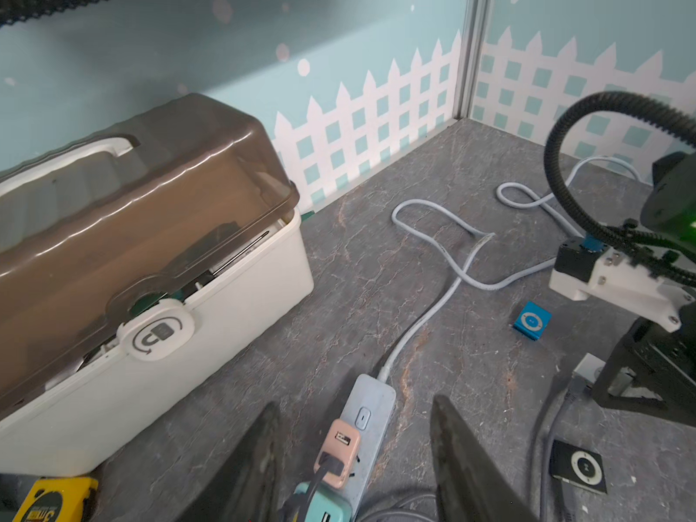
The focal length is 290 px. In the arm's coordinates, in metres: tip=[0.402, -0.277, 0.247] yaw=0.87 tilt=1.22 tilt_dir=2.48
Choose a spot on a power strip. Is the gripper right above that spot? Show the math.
Power strip: at (372, 406)
Going straight down, the gripper lands at: (380, 499)
Error right in the picture ≈ -0.003 m
Error up in the picture ≈ 0.066 m
Picture right, in the arm's axes = (cos(yaw), sin(yaw)) = (cos(0.87), sin(0.87)) = (0.645, 0.764)
Picture up, in the arm's axes = (-sin(yaw), cos(yaw)) = (-0.764, 0.645)
Move = error right × picture right + error up × picture up = -0.003 × (0.645, 0.764) + 0.066 × (-0.764, 0.645) = (-0.052, 0.040) m
Goal = tip + move = (0.402, -0.277) + (-0.052, 0.040) = (0.350, -0.237) m
Length of the move = √((-0.052)² + 0.040²) = 0.066 m
Lined up (within 0.02 m)? 0.066 ≥ 0.02, so no
